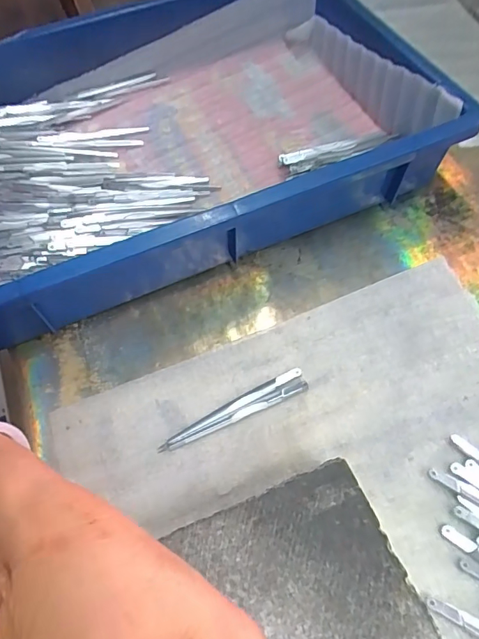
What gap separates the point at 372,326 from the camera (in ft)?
1.143

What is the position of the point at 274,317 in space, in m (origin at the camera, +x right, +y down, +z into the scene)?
(0.027, -0.001, 0.358)

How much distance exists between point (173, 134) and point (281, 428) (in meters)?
0.304

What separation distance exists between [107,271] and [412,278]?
233 millimetres

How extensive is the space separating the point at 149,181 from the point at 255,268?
0.129 meters

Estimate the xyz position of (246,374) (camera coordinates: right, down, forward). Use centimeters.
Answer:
(0.5, 4.0, 33.4)

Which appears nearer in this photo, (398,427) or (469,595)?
(469,595)

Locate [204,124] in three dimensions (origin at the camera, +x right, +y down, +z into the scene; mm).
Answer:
(-34, -193, 459)

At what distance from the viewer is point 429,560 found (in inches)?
10.68

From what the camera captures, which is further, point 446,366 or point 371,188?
point 371,188

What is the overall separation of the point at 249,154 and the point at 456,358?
25.6 centimetres

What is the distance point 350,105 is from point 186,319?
11.15 inches

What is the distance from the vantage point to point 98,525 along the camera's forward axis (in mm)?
151

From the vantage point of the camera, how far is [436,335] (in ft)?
1.126

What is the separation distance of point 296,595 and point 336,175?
0.258 metres

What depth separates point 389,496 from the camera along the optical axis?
289mm

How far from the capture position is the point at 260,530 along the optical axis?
0.231 metres

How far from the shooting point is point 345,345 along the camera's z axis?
1.125 ft

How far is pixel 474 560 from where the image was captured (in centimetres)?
26.8

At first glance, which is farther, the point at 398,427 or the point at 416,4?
the point at 416,4

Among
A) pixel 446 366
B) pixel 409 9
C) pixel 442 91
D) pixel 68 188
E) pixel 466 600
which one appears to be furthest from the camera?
pixel 409 9

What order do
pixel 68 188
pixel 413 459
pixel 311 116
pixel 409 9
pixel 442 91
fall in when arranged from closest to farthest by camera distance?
pixel 413 459 → pixel 442 91 → pixel 68 188 → pixel 311 116 → pixel 409 9

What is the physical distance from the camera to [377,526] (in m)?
0.230
